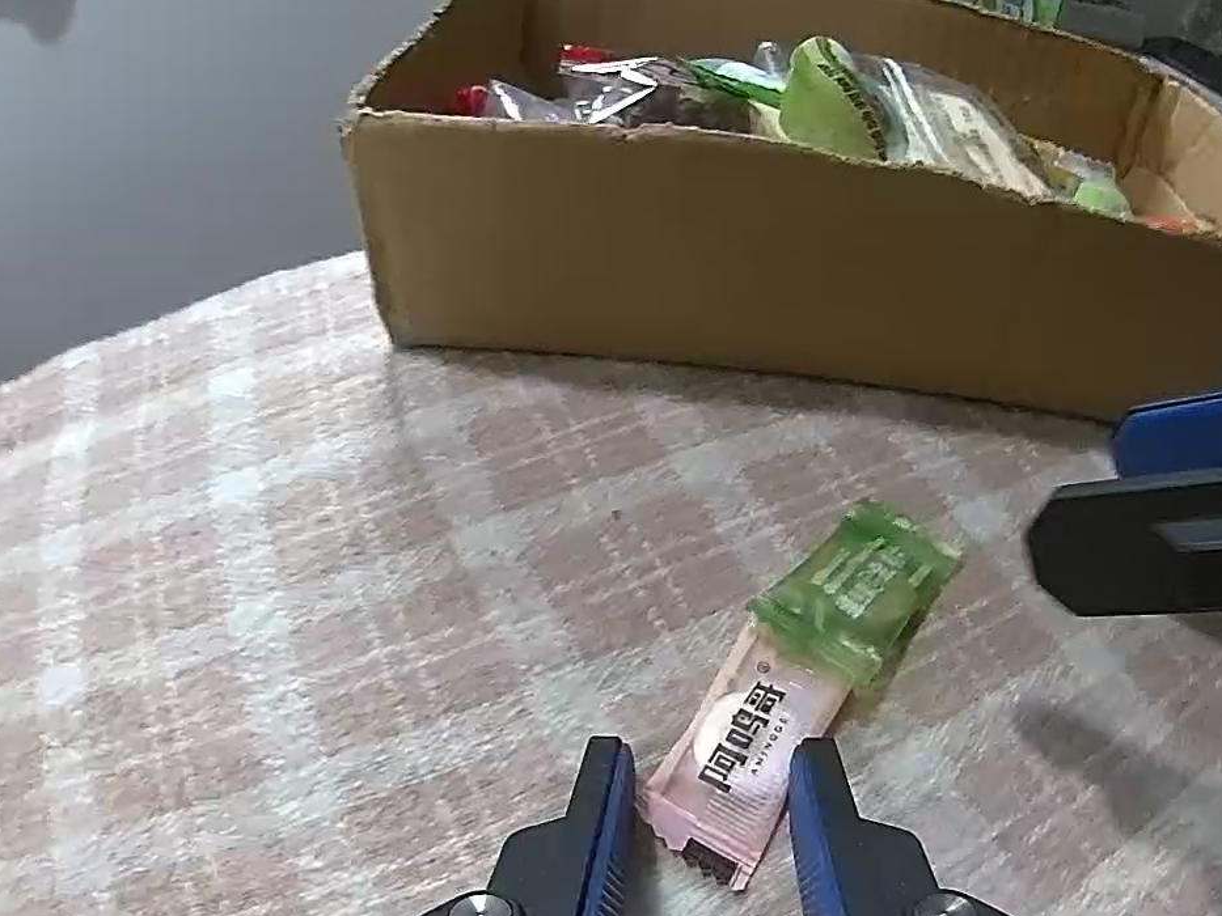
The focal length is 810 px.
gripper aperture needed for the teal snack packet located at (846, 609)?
2.4 cm

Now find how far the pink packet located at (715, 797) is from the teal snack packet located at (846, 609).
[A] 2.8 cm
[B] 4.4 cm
B

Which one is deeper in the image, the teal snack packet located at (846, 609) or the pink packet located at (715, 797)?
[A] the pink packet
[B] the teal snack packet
B

